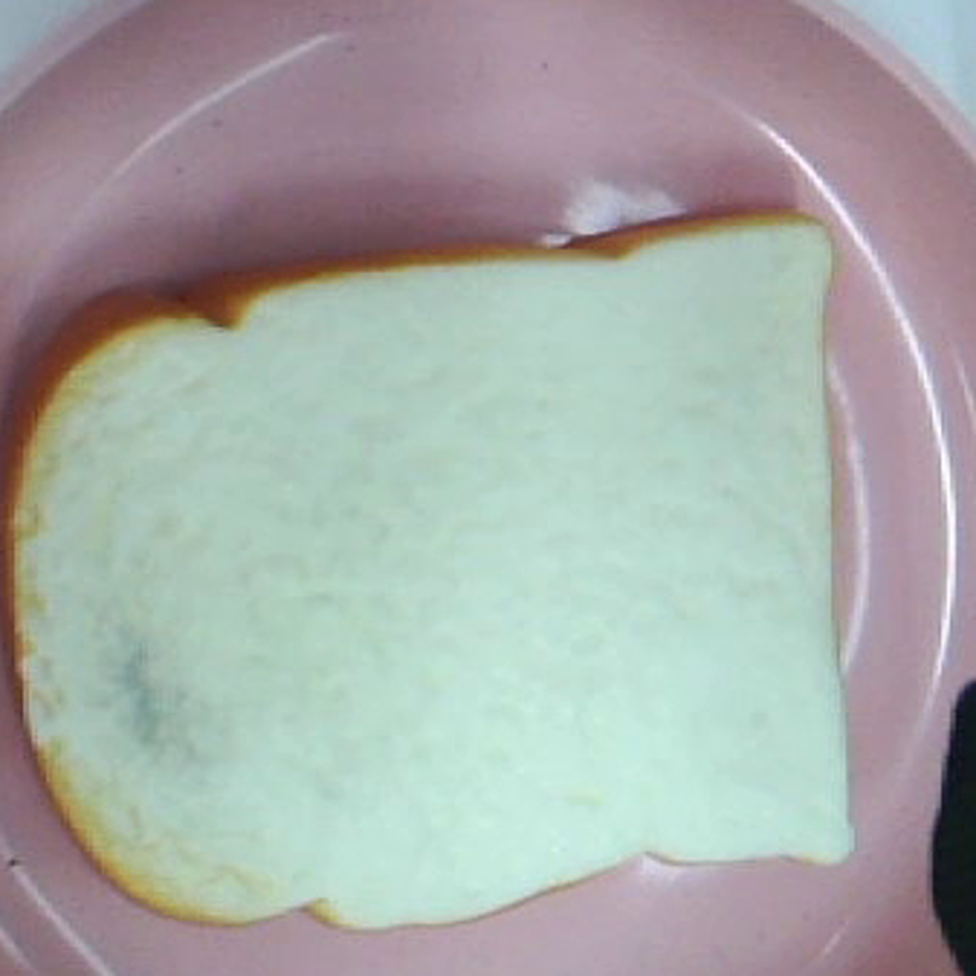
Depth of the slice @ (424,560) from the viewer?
8 inches
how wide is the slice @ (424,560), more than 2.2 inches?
yes
